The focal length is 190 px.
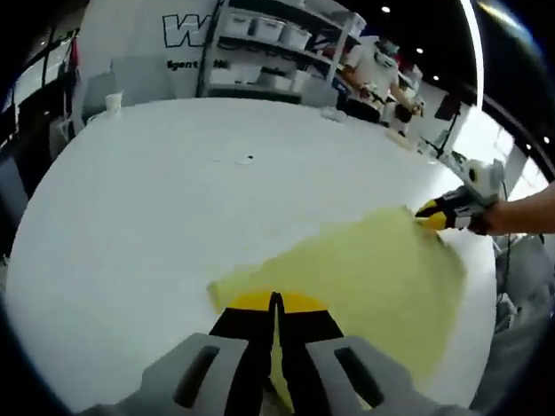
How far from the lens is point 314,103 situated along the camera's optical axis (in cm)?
186.5

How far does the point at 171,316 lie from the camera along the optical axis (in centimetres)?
11.3

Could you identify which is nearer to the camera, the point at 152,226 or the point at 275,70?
the point at 152,226

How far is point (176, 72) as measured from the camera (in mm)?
1555

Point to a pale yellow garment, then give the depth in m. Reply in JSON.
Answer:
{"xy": [357, 278], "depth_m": 0.175}

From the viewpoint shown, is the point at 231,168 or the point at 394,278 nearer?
the point at 394,278

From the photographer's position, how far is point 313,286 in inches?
6.30

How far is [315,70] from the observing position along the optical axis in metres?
2.34

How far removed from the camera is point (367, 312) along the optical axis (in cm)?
14.6

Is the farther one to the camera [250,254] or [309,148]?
[309,148]

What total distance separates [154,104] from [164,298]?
0.74 m

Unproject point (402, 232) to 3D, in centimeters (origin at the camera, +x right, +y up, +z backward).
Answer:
(20.1, -4.0, -25.4)

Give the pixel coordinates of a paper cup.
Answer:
[113,101]

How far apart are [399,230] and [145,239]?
345 millimetres

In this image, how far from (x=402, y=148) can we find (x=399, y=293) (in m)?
0.99

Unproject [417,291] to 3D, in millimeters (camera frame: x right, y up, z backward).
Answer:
(177, -106, -172)

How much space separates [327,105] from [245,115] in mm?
1751

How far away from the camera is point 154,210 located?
0.607 ft

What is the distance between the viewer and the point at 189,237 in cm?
17.4

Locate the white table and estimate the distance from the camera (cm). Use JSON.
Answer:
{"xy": [153, 208], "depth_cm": 18.8}
